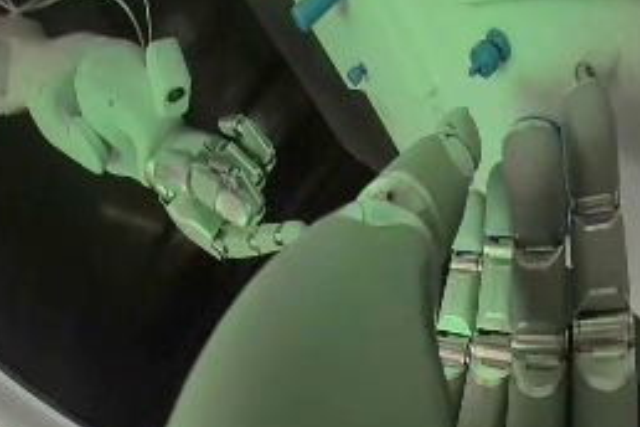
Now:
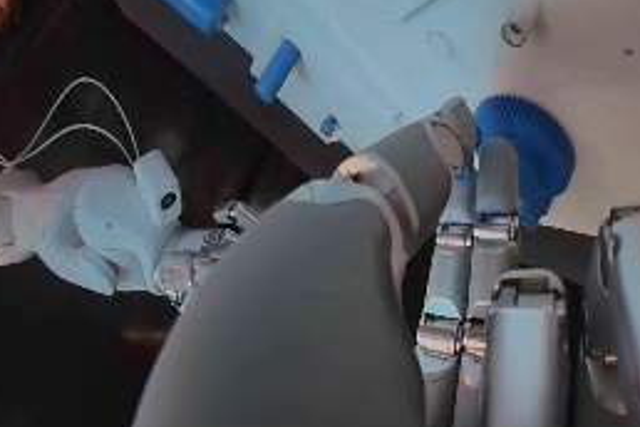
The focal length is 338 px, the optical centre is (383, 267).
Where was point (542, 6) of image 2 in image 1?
[619, 60]
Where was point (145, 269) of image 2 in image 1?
[138, 157]
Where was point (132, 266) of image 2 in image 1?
[126, 151]
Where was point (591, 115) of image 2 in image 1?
[631, 182]
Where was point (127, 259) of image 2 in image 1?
[122, 142]
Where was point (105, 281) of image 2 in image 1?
[95, 158]
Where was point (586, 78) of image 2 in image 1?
[639, 147]
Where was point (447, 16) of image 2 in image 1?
[519, 22]
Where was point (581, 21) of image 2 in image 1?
out of view
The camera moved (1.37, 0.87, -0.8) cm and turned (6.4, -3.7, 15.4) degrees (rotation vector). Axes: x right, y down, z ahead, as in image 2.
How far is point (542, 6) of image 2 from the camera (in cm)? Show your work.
In image 1: (619, 60)
Lens distortion: too large to triangulate
Depth ≈ 10.1 cm
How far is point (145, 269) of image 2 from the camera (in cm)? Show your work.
In image 1: (138, 157)
Lens distortion: too large to triangulate
Depth ≈ 29.2 cm
